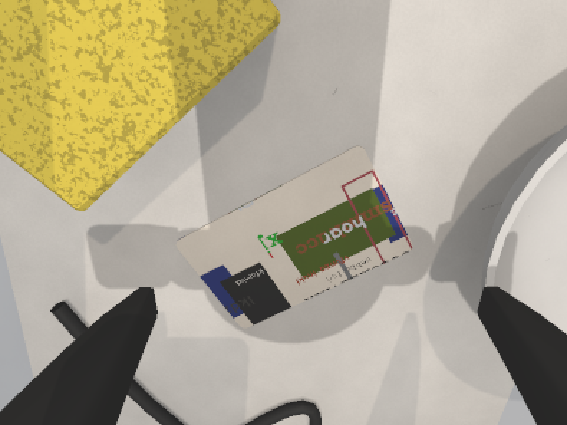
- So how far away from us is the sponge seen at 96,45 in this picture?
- 11.2 centimeters
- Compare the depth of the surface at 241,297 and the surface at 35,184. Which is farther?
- the surface at 241,297
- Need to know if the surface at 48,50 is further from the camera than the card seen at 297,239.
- nope
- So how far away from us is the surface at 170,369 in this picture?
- 20.6 centimeters
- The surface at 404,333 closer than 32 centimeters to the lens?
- yep
